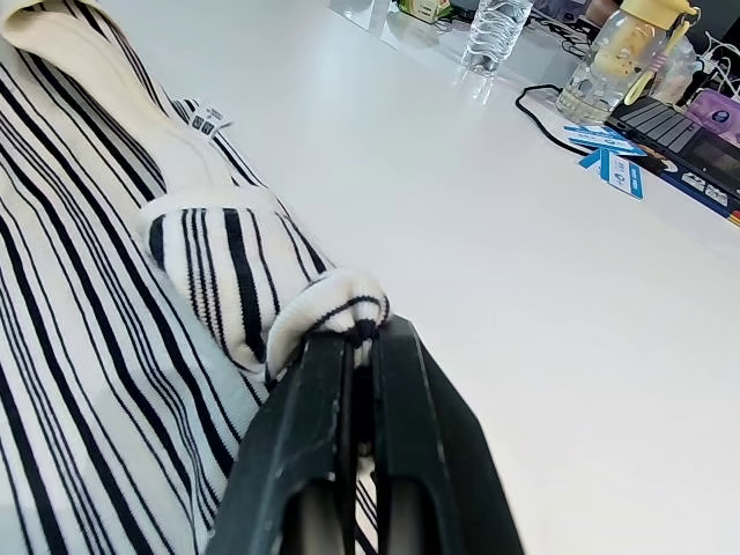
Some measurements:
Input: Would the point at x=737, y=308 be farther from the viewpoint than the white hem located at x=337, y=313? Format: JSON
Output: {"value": true}
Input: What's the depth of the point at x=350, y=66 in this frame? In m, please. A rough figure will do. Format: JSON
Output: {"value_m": 0.44}
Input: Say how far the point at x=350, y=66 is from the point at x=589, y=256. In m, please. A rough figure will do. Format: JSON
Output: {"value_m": 0.36}
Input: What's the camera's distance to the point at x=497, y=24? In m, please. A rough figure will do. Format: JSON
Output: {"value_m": 0.52}
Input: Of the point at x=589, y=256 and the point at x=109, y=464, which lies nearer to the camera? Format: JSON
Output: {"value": "point at x=109, y=464"}
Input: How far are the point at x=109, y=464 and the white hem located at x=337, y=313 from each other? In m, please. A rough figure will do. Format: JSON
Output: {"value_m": 0.11}
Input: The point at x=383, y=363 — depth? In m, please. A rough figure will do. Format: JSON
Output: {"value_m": 0.07}
